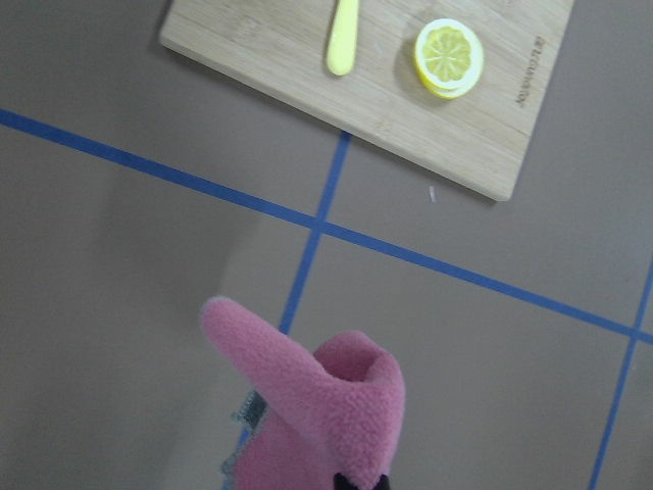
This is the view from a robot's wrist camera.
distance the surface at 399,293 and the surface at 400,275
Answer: approximately 0.016 m
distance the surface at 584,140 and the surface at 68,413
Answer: approximately 0.528 m
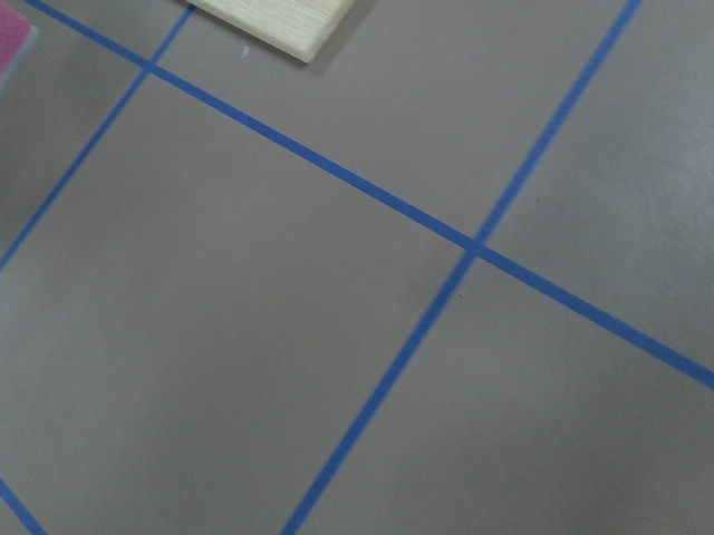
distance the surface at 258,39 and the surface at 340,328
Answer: approximately 0.308 m
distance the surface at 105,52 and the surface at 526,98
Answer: approximately 0.449 m
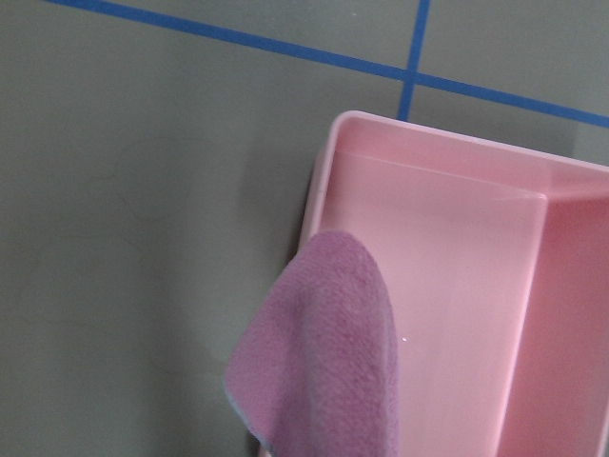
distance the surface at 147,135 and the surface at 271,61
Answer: approximately 0.120 m
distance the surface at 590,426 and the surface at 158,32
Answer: approximately 0.456 m
